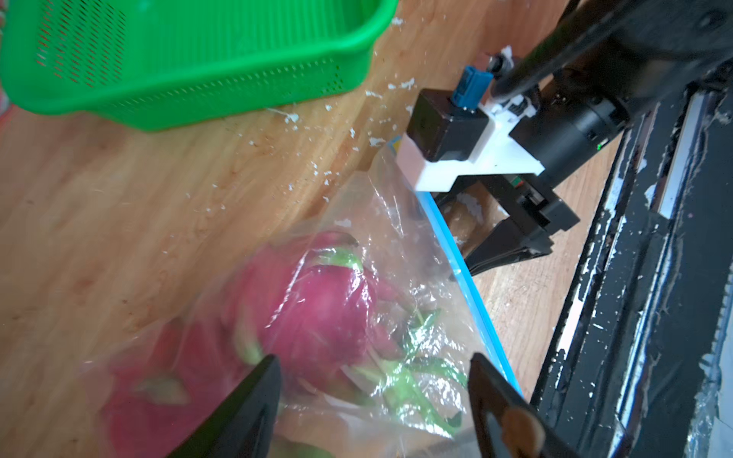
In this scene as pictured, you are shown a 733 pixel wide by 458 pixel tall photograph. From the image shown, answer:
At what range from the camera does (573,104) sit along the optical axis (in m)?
0.171

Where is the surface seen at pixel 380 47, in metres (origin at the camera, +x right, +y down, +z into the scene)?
(0.012, -0.204, 0.322)

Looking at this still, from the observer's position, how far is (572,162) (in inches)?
7.05

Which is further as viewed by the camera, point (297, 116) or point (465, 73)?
point (297, 116)

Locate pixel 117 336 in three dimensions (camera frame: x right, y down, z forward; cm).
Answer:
(-26.8, 11.4, 27.1)

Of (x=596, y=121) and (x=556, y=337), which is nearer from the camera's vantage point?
(x=596, y=121)

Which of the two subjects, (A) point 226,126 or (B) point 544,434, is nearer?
(B) point 544,434

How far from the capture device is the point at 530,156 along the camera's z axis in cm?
17.4

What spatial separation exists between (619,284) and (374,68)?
13.40 inches

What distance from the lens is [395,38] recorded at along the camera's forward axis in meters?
0.324

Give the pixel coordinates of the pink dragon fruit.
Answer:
(317, 300)

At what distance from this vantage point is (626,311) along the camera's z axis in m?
0.245

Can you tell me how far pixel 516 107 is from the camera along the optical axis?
0.135 metres

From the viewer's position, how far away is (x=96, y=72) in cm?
30.1

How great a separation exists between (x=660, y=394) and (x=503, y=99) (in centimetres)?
29.5

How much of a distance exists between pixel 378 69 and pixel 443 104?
21.7 centimetres

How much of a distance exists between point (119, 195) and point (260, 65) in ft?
0.799

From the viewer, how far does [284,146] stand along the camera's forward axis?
304 mm
